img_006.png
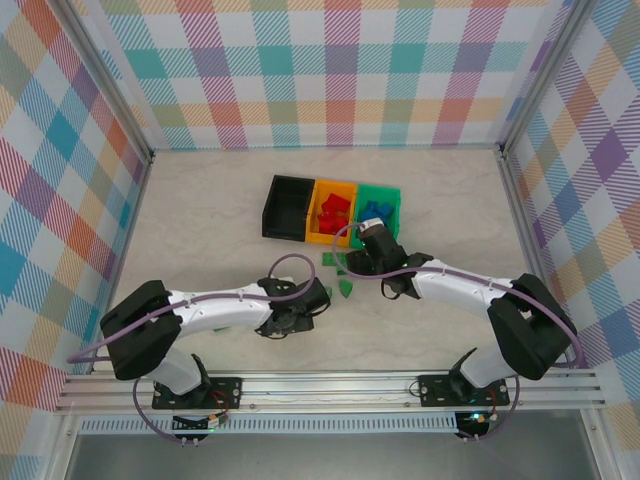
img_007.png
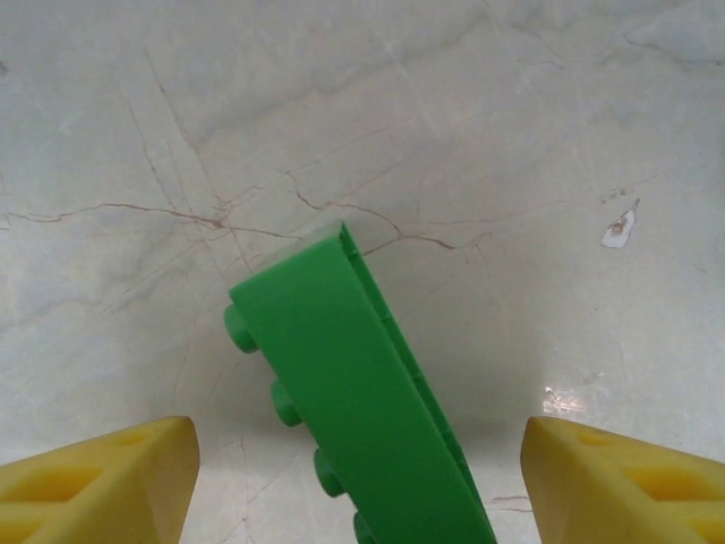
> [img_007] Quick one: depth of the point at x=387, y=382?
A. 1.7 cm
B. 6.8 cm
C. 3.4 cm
B
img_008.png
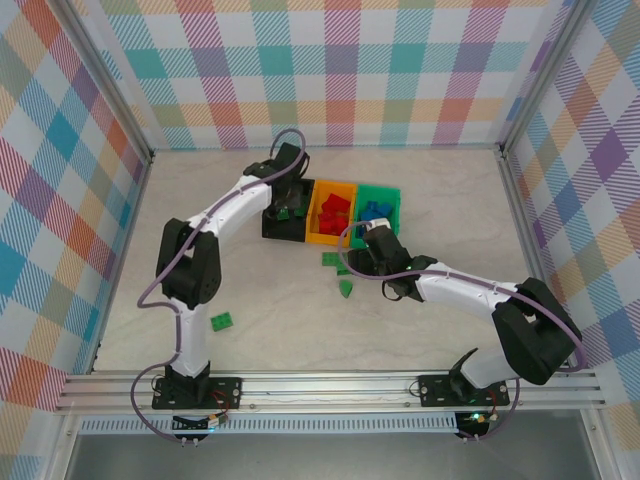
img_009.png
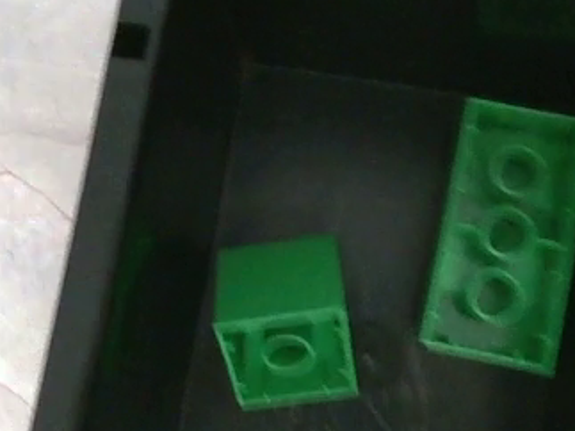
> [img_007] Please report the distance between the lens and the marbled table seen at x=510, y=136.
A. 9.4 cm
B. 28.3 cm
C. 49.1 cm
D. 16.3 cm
A
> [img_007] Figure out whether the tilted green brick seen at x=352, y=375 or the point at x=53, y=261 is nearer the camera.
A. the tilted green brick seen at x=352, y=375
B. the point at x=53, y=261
A
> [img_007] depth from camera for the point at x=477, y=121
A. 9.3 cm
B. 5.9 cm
A
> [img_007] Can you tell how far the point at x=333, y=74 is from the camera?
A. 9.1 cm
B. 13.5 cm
A
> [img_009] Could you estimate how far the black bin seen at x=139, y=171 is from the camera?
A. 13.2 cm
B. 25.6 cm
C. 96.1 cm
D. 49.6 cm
A
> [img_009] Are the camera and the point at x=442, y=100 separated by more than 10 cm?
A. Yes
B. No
A
